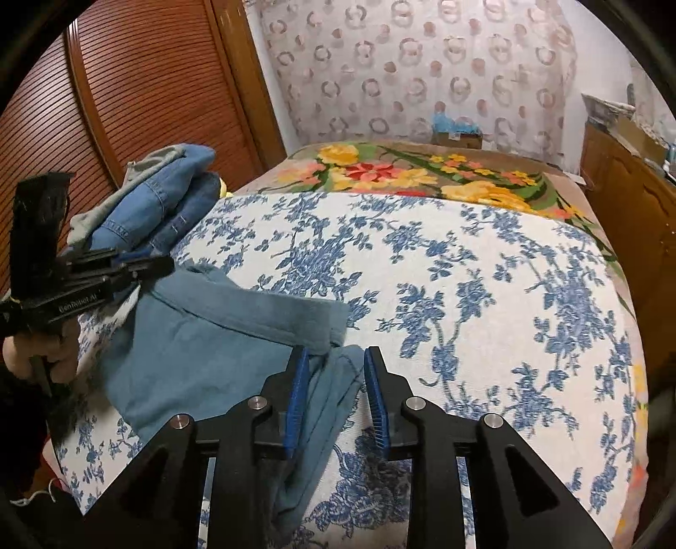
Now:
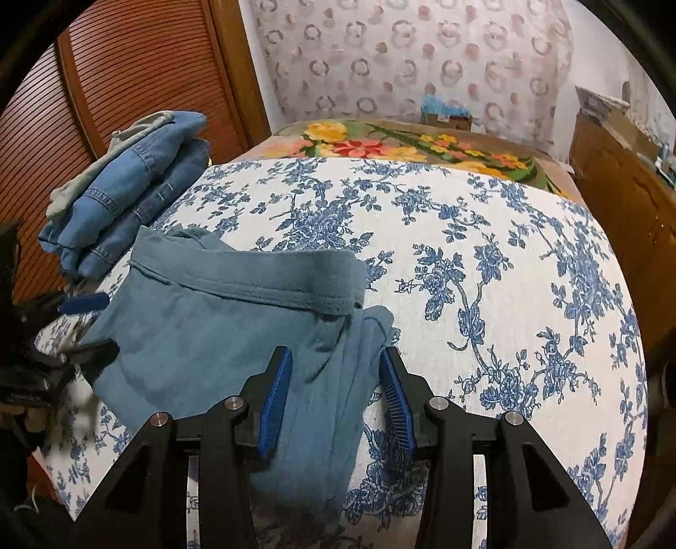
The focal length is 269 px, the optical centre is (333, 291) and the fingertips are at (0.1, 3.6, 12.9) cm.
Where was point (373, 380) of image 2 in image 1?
[344, 410]
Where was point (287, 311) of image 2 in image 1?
[275, 345]
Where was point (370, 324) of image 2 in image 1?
[342, 362]
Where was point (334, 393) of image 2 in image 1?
[306, 421]
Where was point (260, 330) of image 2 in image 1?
[252, 359]
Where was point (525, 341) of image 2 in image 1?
[498, 377]
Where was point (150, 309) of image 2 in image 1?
[161, 331]
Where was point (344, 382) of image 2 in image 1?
[314, 412]
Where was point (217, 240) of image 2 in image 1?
[223, 277]
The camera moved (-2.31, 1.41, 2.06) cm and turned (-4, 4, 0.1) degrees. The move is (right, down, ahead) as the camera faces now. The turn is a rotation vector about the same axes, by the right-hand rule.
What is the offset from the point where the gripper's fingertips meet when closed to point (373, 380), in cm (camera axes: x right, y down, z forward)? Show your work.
Same point in image 1: (344, 410)
Lens distortion: small
With the camera's turn undone = (344, 410) rotated by (4, -4, -0.1) degrees = (325, 388)
Shift in x = 325 - 373 = -48 px
Pixels from centre = 325 - 333 = -8 px
Depth = (focal length × move right - pixels from centre × move ahead) / shift = (269 × (-2.31) - (-8) × 2.06) / (-48) = (-621.39 - (-16.48)) / (-48) = -604.91 / (-48) = 12.6 cm
Right of the camera ≈ 2.0 cm
Down from the camera ≈ 4.3 cm
Offset = (right, down, depth) - fingertips = (2.0, 4.3, 12.6) - (0.1, 3.6, 12.9) = (1.9, 0.7, -0.3) cm
Between the fingers? yes
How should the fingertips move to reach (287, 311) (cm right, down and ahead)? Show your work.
Same point in image 1: (275, 345)
Lens distortion: small
With the camera's turn undone = (275, 345) rotated by (4, -4, -0.1) degrees = (256, 327)
Shift in x = 256 - 287 = -31 px
Pixels from centre = 256 - 333 = -77 px
Depth = (focal length × move right - pixels from centre × move ahead) / shift = (269 × (-2.31) - (-77) × 2.06) / (-31) = (-621.39 - (-158.62)) / (-31) = -462.77 / (-31) = 14.9 cm
Right of the camera = (x - centre x) × depth / focal length = (287 - 333) × 14.9 / 269 = -2.5 cm
Down from the camera = (y - centre y) × depth / focal length = (311 - 291) × 14.9 / 269 = 1.1 cm
Offset = (right, down, depth) - fingertips = (-2.5, 1.1, 14.9) - (0.1, 3.6, 12.9) = (-2.6, -2.5, 2.0) cm
Between the fingers? no
